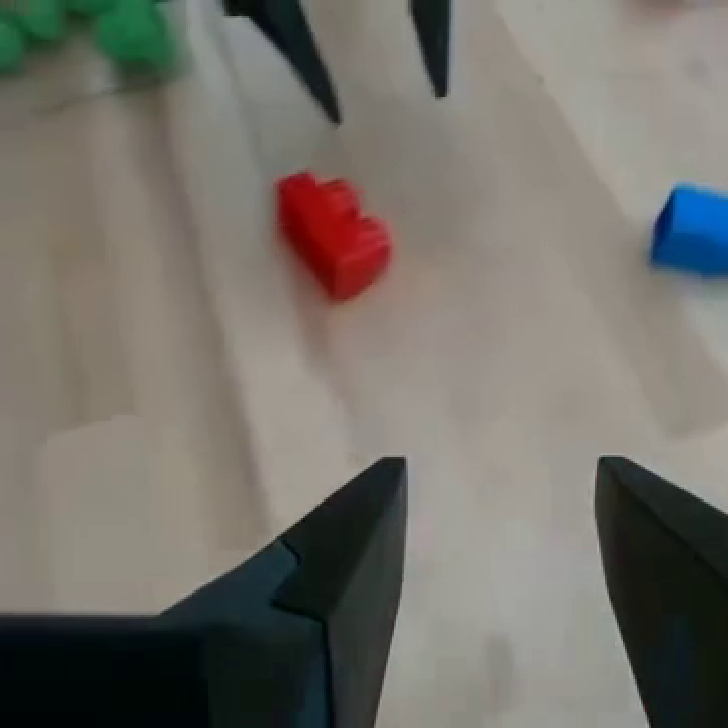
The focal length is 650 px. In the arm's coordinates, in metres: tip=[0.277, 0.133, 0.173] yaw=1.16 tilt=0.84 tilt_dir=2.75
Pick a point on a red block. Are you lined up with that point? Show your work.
Red block: at (338, 239)
Going straight down, the gripper lands at: (473, 615)
Gap right in the picture ~ -0.066 m
Gap up in the picture ~ 0.171 m
Picture right, in the arm's axes = (cos(yaw), sin(yaw)) = (cos(1.16), sin(1.16)) = (0.399, 0.917)
Picture up, in the arm's axes = (-sin(yaw), cos(yaw)) = (-0.917, 0.399)
Move = gap right * picture right + gap up * picture up = -0.066 * (0.399, 0.917) + 0.171 * (-0.917, 0.399) = (-0.183, 0.008) m
New position = tip + move = (0.277, 0.133) + (-0.183, 0.008) = (0.094, 0.141) m
Length of the move = sqrt((-0.183)**2 + 0.008**2) = 0.183 m
Lined up (within 0.02 m)? 0.183 >= 0.02, so no
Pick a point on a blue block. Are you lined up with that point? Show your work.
Blue block: at (714, 241)
Going straight down, the gripper lands at: (473, 615)
Gap right in the picture ~ 0.128 m
Gap up in the picture ~ 0.184 m
Picture right, in the arm's axes = (cos(yaw), sin(yaw)) = (cos(1.16), sin(1.16)) = (0.399, 0.917)
Picture up, in the arm's axes = (-sin(yaw), cos(yaw)) = (-0.917, 0.399)
Move = gap right * picture right + gap up * picture up = 0.128 * (0.399, 0.917) + 0.184 * (-0.917, 0.399) = (-0.118, 0.191) m
New position = tip + move = (0.277, 0.133) + (-0.118, 0.191) = (0.159, 0.324) m
Length of the move = sqrt((-0.118)**2 + 0.191**2) = 0.225 m
Lined up (within 0.02 m)? 0.225 >= 0.02, so no
